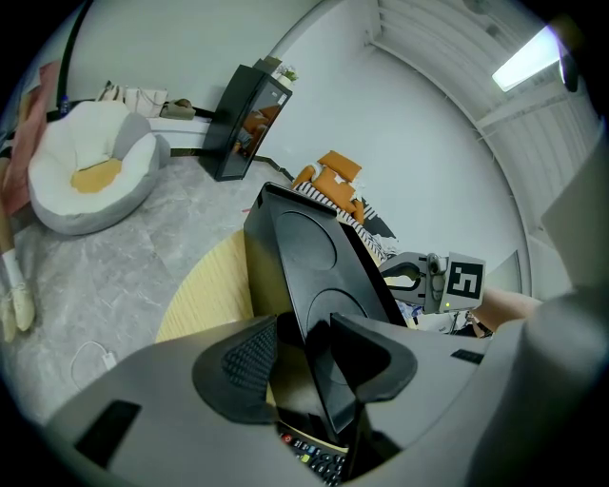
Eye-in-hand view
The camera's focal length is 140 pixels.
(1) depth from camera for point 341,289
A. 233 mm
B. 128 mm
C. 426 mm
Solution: B
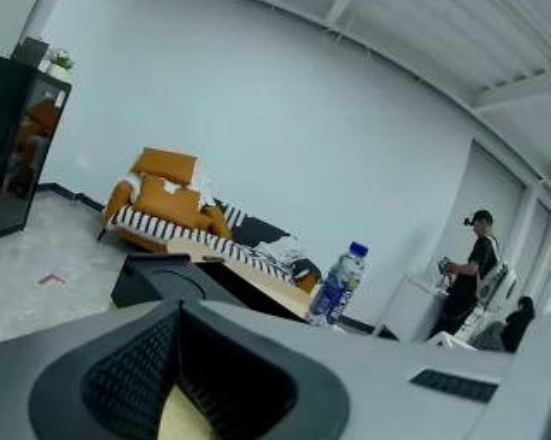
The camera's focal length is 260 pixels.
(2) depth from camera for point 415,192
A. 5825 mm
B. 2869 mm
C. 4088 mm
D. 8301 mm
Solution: B
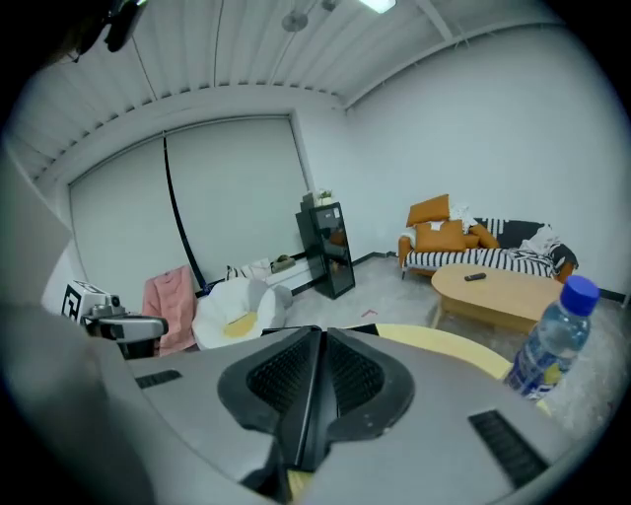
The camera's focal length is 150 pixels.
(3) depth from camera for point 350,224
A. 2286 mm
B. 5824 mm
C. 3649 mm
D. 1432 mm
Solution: A
